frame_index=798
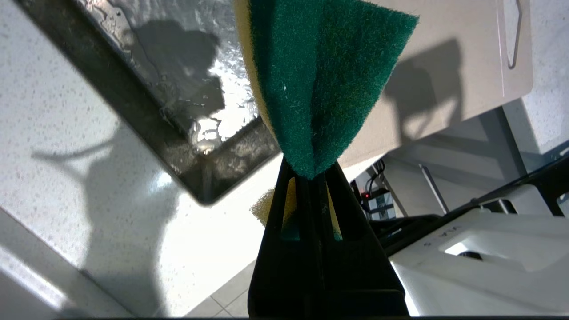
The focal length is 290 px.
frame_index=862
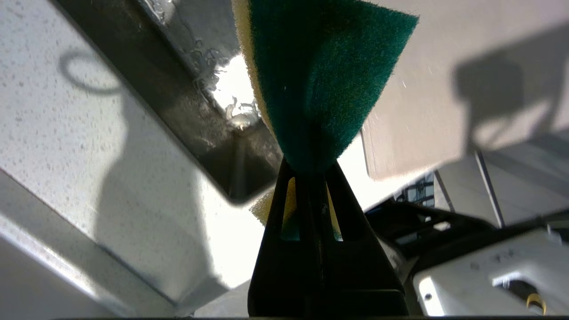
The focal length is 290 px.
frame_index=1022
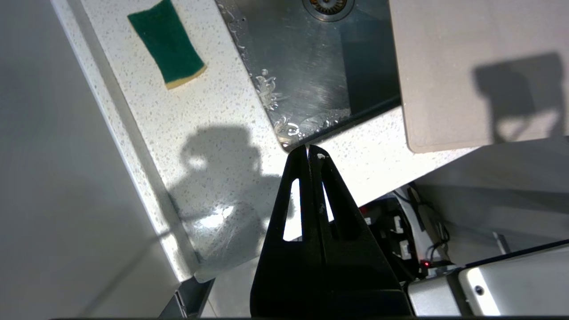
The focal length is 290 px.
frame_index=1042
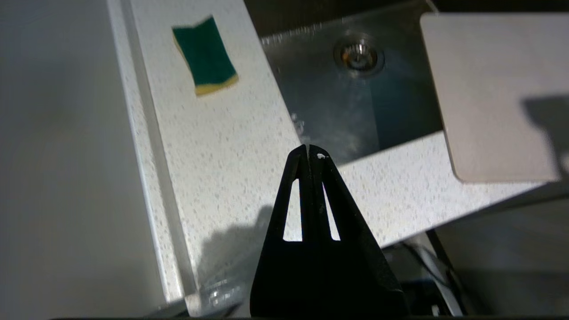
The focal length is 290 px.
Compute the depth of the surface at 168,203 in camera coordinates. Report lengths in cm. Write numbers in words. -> Twenty-nine centimetres
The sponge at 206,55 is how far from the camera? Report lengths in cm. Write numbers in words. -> Thirty-six centimetres
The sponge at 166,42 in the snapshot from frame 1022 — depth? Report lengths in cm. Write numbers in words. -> Thirty-five centimetres
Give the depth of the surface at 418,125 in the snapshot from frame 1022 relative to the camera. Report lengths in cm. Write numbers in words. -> Thirty-nine centimetres
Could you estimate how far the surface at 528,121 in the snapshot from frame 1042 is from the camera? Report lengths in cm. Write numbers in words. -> Thirty-six centimetres
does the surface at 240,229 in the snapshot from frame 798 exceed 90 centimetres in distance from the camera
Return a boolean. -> False
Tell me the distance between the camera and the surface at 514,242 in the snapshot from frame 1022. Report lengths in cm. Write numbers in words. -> Eighty centimetres
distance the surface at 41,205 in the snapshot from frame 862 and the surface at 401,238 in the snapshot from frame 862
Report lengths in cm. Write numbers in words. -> Fifty-four centimetres
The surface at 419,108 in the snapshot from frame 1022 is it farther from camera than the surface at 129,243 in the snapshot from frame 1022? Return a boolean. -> True
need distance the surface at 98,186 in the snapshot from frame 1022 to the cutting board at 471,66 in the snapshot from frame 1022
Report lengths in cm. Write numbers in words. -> Forty-eight centimetres
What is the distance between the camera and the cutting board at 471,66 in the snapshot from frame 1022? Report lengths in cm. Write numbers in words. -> Forty centimetres
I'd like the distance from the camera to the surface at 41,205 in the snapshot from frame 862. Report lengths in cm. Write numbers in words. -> Thirty-one centimetres
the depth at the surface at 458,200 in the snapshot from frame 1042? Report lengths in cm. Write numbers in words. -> Thirty-three centimetres
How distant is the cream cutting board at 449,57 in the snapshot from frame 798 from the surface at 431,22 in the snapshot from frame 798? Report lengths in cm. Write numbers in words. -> Six centimetres
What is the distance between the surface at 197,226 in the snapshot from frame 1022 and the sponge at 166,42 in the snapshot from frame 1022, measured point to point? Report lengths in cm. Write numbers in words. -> Twenty-three centimetres
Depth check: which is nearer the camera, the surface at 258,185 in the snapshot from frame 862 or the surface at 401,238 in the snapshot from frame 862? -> The surface at 258,185 in the snapshot from frame 862
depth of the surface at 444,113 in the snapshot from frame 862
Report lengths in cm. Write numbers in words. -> Thirty-three centimetres
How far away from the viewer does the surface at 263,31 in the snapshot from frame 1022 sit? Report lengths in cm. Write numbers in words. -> Sixty-one centimetres
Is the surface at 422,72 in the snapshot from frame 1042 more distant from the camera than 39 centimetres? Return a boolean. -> True
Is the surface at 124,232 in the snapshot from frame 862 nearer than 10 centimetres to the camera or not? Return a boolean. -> False
